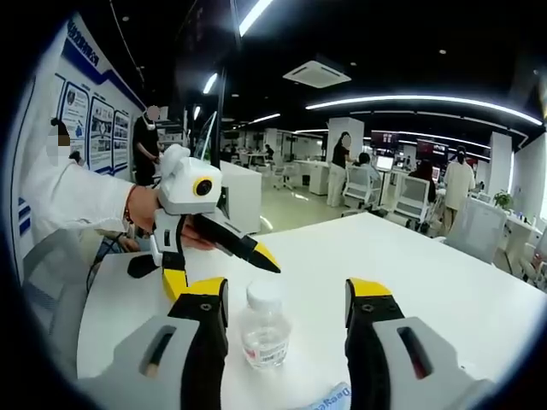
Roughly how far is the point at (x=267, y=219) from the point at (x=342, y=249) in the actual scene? 87.8 in.
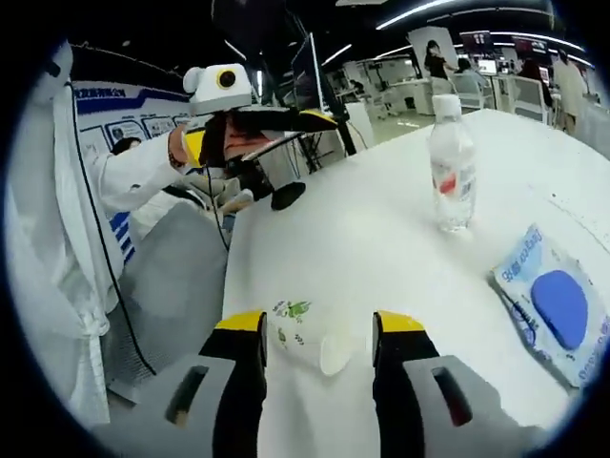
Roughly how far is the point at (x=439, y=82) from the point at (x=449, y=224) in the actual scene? 138.2 in.
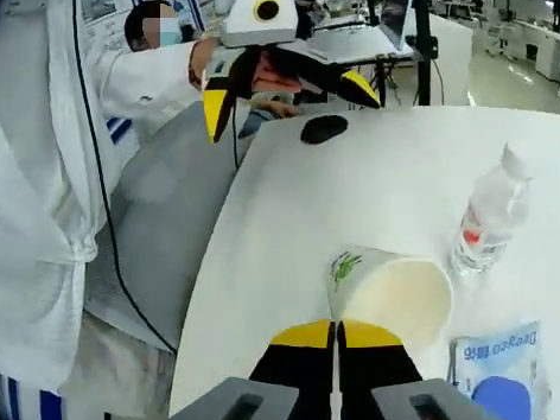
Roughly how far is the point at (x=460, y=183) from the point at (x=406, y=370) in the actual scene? 14.3 in.
